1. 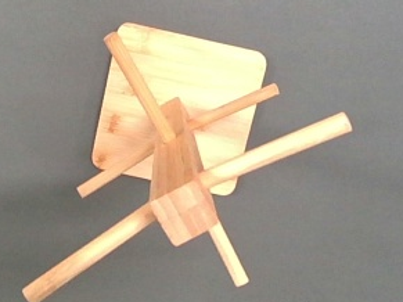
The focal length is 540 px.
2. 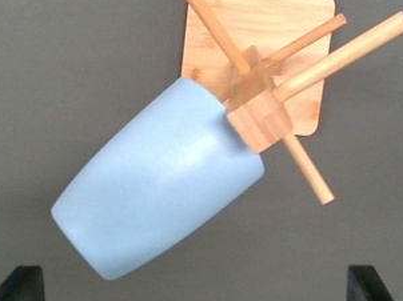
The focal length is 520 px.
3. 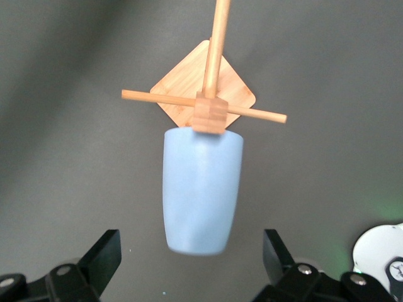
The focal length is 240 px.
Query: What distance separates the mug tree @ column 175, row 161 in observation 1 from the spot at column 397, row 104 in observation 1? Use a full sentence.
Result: The estimated distance from the spot at column 397, row 104 in observation 1 to the mug tree @ column 175, row 161 in observation 1 is 38.3 centimetres.
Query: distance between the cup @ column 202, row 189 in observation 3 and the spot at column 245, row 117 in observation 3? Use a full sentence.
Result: A string stretched from the cup @ column 202, row 189 in observation 3 to the spot at column 245, row 117 in observation 3 would measure 35.3 centimetres.
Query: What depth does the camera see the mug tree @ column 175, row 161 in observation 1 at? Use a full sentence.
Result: Judging by eye, the mug tree @ column 175, row 161 in observation 1 is 30.3 centimetres from the camera.
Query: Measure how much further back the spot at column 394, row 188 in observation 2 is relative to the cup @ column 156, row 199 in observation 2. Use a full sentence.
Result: The spot at column 394, row 188 in observation 2 sits deeper in the scene than the cup @ column 156, row 199 in observation 2, by 33.7 centimetres.
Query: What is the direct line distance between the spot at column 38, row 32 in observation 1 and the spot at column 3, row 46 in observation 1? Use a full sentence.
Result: Taking depth into account, the spot at column 38, row 32 in observation 1 and the spot at column 3, row 46 in observation 1 are 4.1 centimetres apart.
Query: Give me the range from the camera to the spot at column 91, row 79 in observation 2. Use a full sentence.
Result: The range from the camera to the spot at column 91, row 79 in observation 2 is 60.7 centimetres.
